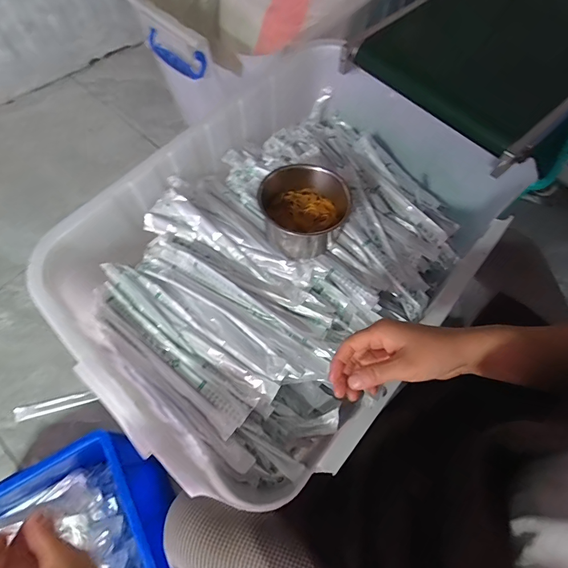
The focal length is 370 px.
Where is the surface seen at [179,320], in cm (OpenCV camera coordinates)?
(-15.4, 5.4, 54.1)

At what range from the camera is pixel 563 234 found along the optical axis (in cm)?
98.9

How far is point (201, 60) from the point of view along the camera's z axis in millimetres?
750

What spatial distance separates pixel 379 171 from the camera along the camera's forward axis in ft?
2.245

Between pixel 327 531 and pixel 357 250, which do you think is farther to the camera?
pixel 357 250

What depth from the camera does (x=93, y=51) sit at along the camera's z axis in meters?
1.220

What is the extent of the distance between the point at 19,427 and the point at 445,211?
106.3cm

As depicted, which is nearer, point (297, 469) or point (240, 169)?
point (297, 469)

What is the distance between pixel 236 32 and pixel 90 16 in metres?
0.561

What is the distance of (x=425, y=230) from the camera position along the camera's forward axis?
616 millimetres

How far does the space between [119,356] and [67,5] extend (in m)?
1.136

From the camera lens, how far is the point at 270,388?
0.490m

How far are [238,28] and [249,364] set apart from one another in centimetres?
85.0

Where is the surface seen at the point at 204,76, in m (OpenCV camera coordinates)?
(-0.174, -0.453, 0.798)

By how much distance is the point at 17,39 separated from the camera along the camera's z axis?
1.064 m

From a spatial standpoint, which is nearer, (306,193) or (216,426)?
(216,426)

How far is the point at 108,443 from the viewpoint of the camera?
0.617 metres

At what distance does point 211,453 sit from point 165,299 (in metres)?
0.229

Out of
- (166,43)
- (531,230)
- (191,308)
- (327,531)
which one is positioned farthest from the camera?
(531,230)

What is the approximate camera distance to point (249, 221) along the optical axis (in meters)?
0.598

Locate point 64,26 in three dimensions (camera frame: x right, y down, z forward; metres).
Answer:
(-0.667, -0.783, 1.111)

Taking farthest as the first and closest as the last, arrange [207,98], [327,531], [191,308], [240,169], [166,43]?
[207,98], [166,43], [240,169], [191,308], [327,531]

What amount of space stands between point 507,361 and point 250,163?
49.3 cm
